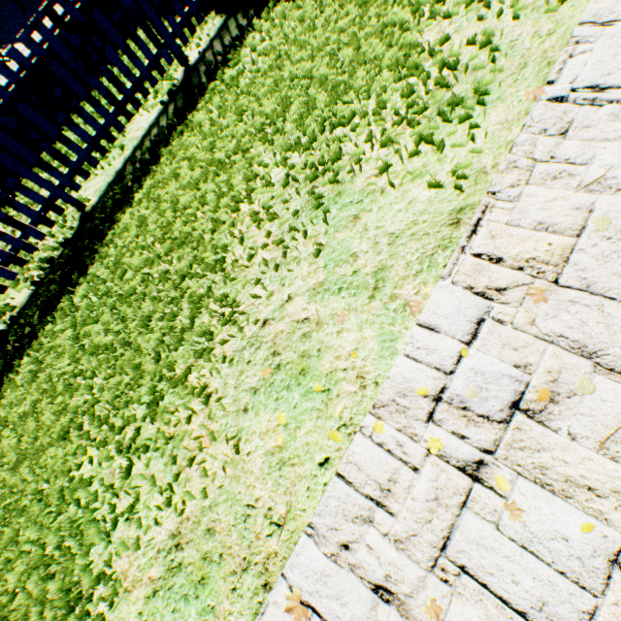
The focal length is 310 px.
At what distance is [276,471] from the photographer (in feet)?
6.70

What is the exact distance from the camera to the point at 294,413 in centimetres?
213

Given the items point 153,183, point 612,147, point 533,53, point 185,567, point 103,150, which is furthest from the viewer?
point 103,150

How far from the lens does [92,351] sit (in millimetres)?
3148

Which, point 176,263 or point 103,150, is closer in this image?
point 176,263

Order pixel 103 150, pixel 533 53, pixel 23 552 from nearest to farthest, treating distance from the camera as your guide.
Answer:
pixel 533 53 < pixel 23 552 < pixel 103 150

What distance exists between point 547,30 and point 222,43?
4.12 meters

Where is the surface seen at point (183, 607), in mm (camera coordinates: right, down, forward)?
(-804, 1888, 1971)

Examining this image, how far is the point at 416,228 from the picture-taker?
2248 millimetres

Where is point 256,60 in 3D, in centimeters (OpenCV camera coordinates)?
(-67, -309, 384)

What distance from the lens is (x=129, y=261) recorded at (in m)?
3.48

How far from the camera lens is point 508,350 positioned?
5.59 ft

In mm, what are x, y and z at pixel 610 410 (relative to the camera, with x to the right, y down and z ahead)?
(1409, 471, 1457)

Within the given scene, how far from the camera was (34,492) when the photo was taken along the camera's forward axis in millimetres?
2764

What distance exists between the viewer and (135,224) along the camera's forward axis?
367 cm

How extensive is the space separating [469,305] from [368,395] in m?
0.83

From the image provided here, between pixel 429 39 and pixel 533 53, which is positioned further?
pixel 429 39

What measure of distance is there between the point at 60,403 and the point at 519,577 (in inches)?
148

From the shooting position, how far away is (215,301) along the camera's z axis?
108 inches

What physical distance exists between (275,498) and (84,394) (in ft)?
7.46

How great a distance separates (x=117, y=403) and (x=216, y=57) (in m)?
4.72

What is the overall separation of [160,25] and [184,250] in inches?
140

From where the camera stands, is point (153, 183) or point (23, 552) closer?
point (23, 552)
